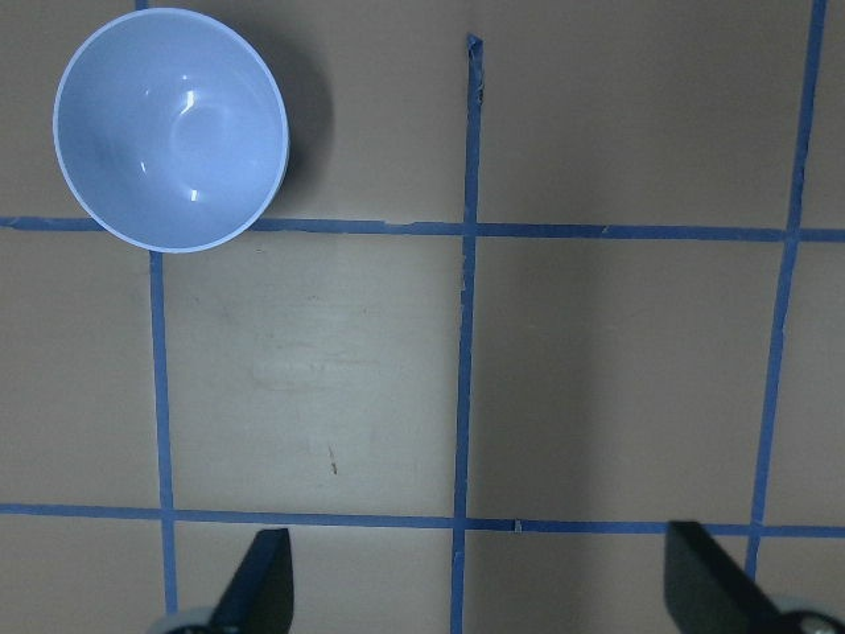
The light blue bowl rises 6.7 cm from the table.
